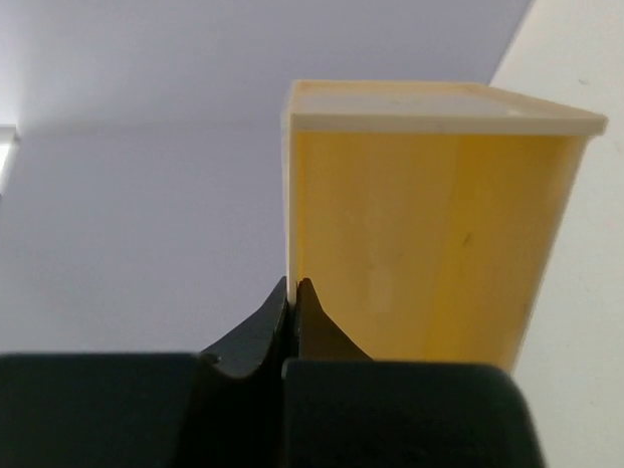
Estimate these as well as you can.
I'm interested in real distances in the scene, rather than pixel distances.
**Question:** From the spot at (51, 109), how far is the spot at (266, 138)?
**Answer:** 34.8 cm

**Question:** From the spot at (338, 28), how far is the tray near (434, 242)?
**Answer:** 43.7 cm

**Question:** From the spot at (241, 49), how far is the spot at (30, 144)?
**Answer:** 37.3 cm

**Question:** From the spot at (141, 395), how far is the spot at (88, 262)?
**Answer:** 62.2 cm

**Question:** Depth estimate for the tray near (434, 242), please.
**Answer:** 19.3 cm

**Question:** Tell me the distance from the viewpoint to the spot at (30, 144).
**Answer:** 61.8 cm

